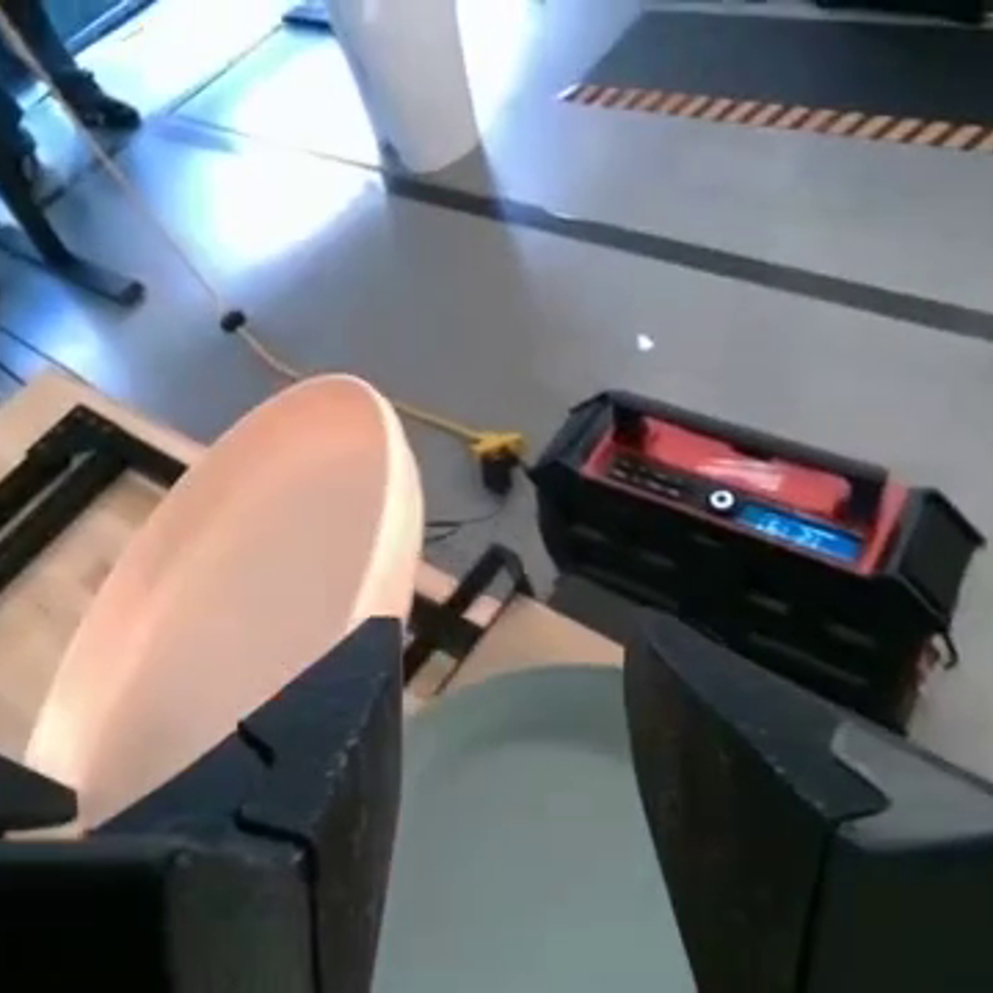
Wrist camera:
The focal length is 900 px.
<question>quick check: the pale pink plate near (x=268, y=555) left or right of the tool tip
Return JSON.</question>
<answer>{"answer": "left"}</answer>
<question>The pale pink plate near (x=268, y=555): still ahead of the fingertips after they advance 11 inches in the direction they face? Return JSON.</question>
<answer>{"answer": false}</answer>
